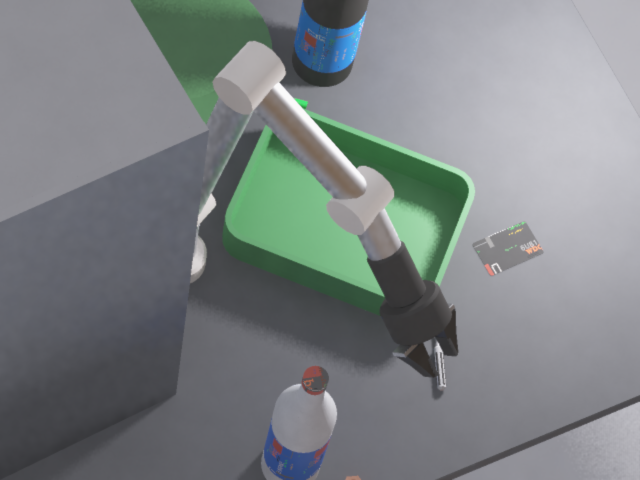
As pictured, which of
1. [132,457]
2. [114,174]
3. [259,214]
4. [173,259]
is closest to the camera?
[114,174]

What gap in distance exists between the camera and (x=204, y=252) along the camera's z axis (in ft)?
8.479

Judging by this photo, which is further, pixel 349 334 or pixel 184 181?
pixel 349 334

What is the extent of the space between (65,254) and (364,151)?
803 mm

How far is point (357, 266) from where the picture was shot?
2.635 metres

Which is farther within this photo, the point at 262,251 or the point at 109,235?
the point at 262,251

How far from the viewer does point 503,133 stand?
2755mm

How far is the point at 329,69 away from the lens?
2.711 m

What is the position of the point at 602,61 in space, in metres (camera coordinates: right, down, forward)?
(0.411, -0.260, 2.826)

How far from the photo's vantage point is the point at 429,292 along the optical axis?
89.50 inches

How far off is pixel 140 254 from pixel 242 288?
1.799 feet

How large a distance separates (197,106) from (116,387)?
49.5cm

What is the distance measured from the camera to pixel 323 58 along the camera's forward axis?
2685 millimetres

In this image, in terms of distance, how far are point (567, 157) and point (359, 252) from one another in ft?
1.123

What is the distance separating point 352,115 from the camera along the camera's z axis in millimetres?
2740

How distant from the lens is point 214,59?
9.022ft

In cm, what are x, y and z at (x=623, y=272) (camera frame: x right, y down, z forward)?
(41.9, 4.5, 268.0)
